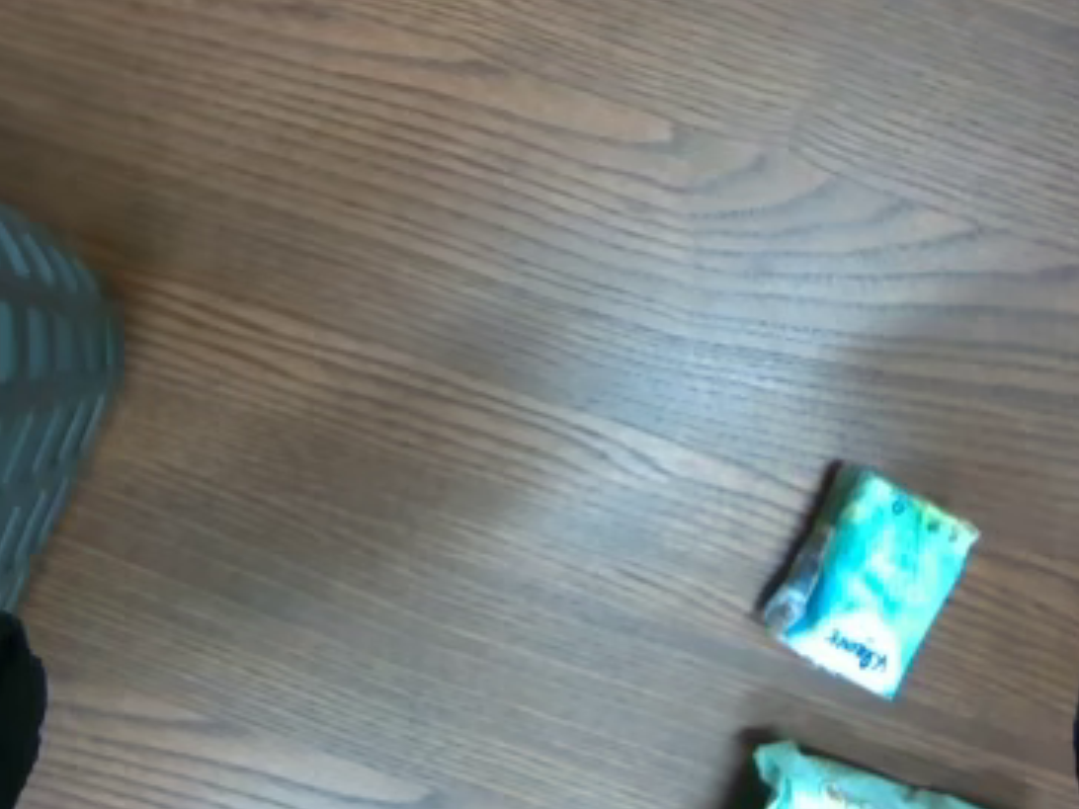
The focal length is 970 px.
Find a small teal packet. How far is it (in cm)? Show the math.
Position in the image: (849, 611)
Edges: (821, 667), (914, 495)
Span in the image = sqrt((914 - 821)**2 + (667 - 495)**2) = 196 px
Actual span ~ 7.3 cm
Distance = focal length * actual span / span in the image = 970 * 7.3 / 196 = 36.1 cm
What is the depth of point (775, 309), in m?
0.388
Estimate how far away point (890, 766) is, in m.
0.385
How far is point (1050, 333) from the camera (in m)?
0.390
